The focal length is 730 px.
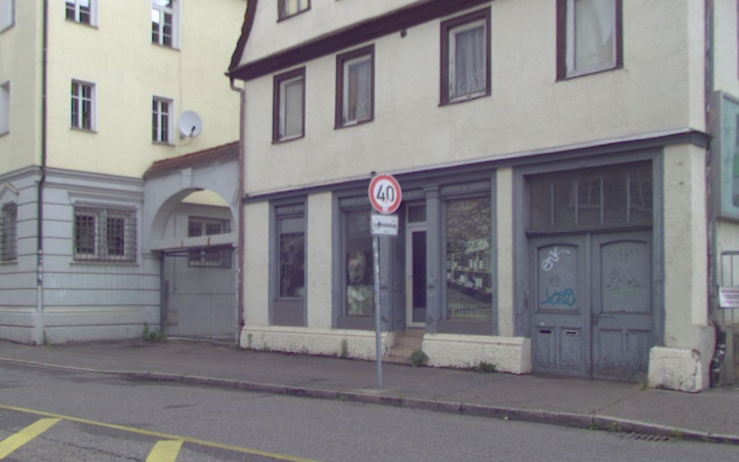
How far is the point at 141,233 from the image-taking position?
2047 cm

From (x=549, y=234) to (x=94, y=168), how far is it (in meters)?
12.5

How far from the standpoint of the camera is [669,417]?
896 cm

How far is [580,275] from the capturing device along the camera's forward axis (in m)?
12.4

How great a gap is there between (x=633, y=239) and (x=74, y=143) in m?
14.1

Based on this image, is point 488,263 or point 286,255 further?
point 286,255

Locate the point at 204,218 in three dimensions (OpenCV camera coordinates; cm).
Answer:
(-513, -39, 2228)

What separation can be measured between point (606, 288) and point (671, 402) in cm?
252

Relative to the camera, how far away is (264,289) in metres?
16.9

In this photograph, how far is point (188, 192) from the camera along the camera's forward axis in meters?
19.5

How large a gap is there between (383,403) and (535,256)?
4.15 meters

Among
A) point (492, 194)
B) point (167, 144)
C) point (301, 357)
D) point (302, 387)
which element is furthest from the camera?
point (167, 144)

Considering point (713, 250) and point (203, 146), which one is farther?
point (203, 146)

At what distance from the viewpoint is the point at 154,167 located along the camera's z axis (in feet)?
67.4

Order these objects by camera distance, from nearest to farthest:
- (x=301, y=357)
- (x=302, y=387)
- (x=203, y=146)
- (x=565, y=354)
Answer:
(x=302, y=387) < (x=565, y=354) < (x=301, y=357) < (x=203, y=146)

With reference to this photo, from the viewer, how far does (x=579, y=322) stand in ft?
40.5

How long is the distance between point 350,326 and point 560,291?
4.48m

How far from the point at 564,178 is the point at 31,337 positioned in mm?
13313

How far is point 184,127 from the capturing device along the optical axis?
21097 mm

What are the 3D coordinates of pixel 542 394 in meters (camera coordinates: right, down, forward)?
(2.42, 2.26, 10.62)

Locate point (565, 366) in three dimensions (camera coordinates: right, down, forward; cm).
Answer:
(321, 219, 1247)

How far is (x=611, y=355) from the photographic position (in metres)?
12.0

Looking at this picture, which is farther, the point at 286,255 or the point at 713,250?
the point at 286,255
